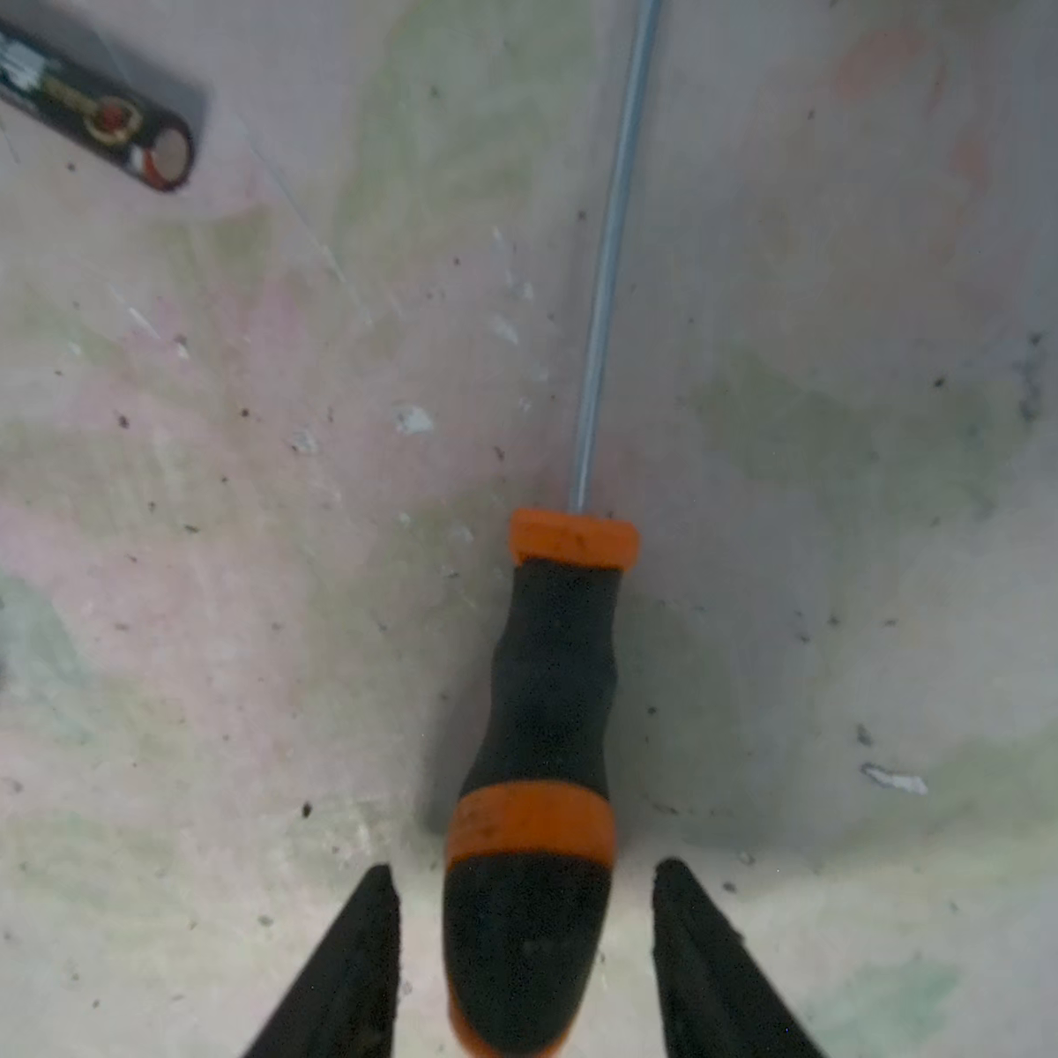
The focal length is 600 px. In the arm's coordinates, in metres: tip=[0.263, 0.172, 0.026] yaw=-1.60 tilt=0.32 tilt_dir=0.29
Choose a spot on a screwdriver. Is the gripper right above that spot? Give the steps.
Screwdriver: at (531, 839)
Where the gripper would land: (512, 895)
Error right in the picture ≈ 0.003 m
Error up in the picture ≈ 0.018 m
Picture right, in the arm's axes = (cos(yaw), sin(yaw)) = (cos(-1.60), sin(-1.60)) = (-0.029, -1.000)
Picture up, in the arm's axes = (-sin(yaw), cos(yaw)) = (1.000, -0.029)
Move = error right * picture right + error up * picture up = 0.003 * (-0.029, -1.000) + 0.018 * (1.000, -0.029) = (0.018, -0.004) m
Goal = tip + move = (0.263, 0.172) + (0.018, -0.004) = (0.281, 0.168) m
Length of the move = sqrt(0.018^2 + (-0.004)^2) = 0.018 m
Lined up (within 0.02 m)? 0.018 < 0.02, so yes
